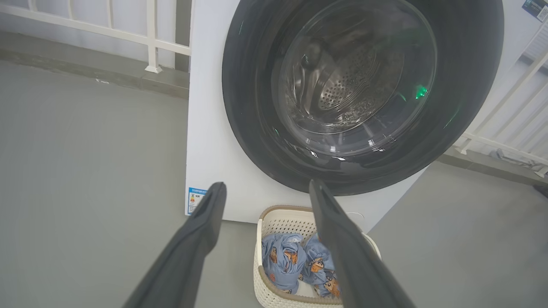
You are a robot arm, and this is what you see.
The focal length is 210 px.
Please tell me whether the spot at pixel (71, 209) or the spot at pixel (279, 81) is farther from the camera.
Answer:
the spot at pixel (71, 209)
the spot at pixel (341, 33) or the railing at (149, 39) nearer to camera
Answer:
the spot at pixel (341, 33)
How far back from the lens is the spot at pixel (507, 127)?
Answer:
51.5 inches
